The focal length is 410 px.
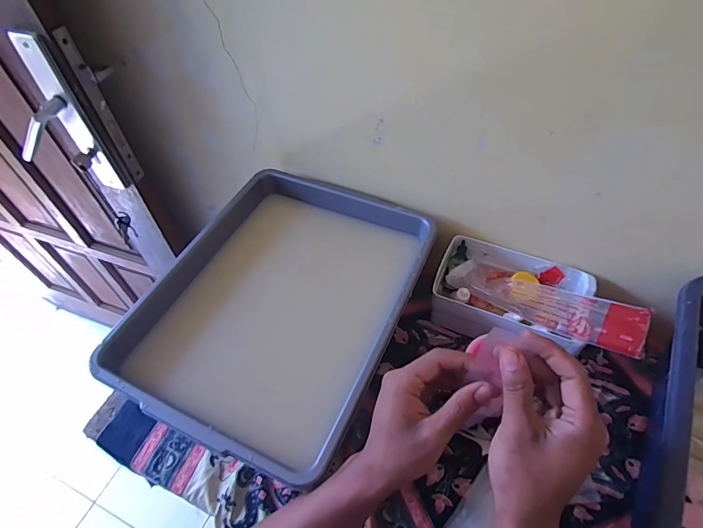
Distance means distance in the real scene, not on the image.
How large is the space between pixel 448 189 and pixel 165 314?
1.338ft

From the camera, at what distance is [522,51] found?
1.308ft

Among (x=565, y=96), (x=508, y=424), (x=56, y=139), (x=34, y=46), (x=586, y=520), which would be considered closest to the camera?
(x=508, y=424)

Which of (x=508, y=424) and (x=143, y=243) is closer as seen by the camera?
(x=508, y=424)

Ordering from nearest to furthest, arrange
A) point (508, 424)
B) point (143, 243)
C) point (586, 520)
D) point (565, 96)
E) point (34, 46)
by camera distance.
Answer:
1. point (508, 424)
2. point (565, 96)
3. point (586, 520)
4. point (34, 46)
5. point (143, 243)

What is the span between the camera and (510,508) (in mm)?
300

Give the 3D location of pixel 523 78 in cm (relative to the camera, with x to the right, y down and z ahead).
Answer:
(17.5, -18.8, 41.8)

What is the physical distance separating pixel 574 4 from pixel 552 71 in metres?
0.059

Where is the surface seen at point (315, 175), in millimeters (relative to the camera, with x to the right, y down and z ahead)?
(-56, -137, 638)

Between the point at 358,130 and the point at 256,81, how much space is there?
0.517ft

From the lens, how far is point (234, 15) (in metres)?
0.500

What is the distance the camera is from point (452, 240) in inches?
23.72

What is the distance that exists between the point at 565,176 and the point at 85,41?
2.169ft

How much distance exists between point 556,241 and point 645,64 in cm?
21.9

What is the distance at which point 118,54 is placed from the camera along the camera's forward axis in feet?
2.032

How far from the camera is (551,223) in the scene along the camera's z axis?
1.685 feet

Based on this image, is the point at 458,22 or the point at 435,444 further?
the point at 458,22

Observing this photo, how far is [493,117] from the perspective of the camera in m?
0.461

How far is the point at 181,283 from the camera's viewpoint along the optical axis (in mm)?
551

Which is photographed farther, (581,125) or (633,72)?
(581,125)

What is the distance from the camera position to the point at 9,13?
1.612ft

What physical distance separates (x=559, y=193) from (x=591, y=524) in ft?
1.223

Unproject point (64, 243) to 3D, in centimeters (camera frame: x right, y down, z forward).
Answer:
(-69.7, -4.9, 99.4)
